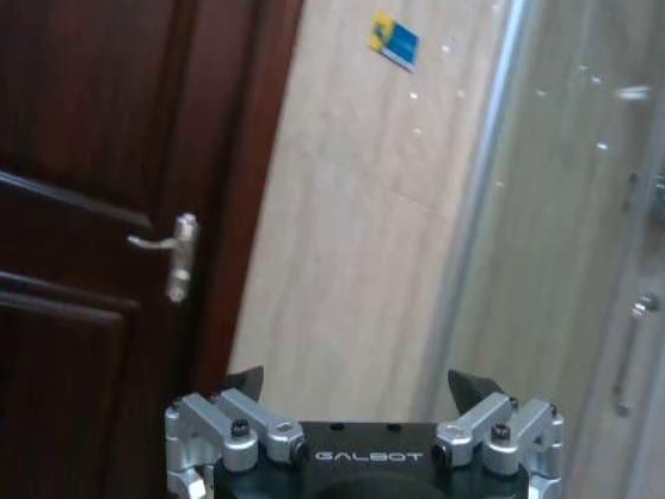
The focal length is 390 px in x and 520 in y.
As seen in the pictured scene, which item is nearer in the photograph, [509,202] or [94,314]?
[94,314]

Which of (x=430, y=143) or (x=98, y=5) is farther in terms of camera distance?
(x=430, y=143)

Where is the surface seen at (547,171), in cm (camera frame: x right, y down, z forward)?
(46.1, -12.6, 82.3)

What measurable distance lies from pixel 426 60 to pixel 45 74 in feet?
2.499

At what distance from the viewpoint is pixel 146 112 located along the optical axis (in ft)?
2.502

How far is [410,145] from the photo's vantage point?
2.941 feet

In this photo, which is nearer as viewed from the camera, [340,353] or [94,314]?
[94,314]

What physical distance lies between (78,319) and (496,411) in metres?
0.825

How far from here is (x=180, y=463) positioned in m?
0.158

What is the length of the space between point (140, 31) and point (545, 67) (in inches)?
34.36

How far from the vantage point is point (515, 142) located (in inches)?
35.98

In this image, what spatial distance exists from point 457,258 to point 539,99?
1.077 feet

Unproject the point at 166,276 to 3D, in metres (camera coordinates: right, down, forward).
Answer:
(-0.343, 0.041, 0.803)

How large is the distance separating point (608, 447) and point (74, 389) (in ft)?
3.197

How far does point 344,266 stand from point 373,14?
41.1cm

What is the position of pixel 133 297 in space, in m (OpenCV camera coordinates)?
(-0.402, 0.073, 0.784)

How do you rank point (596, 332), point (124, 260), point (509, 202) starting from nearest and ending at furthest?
point (596, 332)
point (124, 260)
point (509, 202)

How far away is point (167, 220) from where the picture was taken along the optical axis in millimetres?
796

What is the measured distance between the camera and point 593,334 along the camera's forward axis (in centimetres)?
67.3

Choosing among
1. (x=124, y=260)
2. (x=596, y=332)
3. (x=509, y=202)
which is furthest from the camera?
(x=509, y=202)

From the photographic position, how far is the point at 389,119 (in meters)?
0.869

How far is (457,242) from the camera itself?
3.139 feet

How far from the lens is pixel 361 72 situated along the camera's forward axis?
83.1 cm
